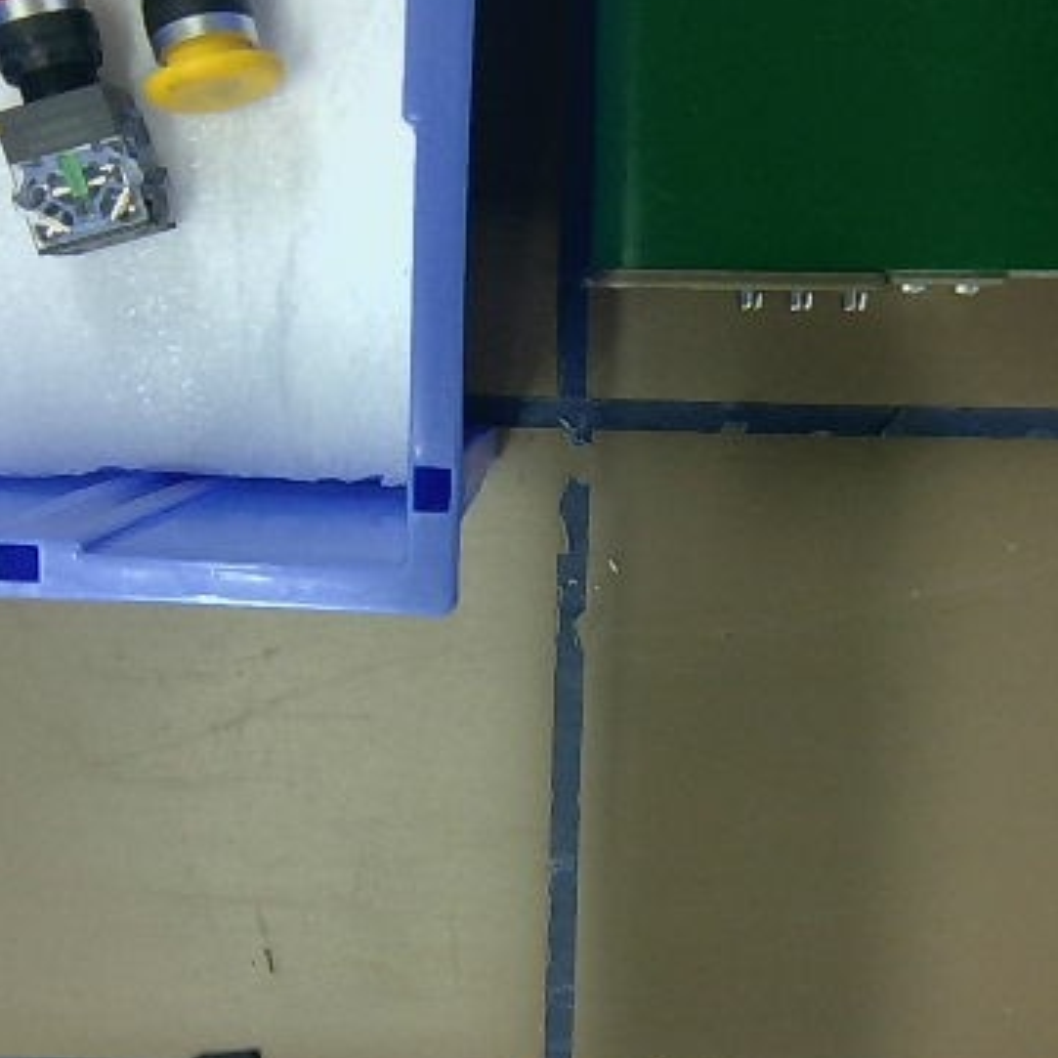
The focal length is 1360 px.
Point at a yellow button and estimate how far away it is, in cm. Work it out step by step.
Position in the image: (215, 71)
Endpoints: (156, 73), (282, 73)
Size in the image = 282 - 156 = 126 px
Actual size: about 3.4 cm
Distance = focal length * actual size / size in the image = 1360 * 3.4 / 126 = 36.7 cm
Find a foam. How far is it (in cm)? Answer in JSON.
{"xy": [235, 344], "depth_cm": 40.1}
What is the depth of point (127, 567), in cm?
31.1
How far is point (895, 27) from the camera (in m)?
0.349
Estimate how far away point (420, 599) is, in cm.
30.9
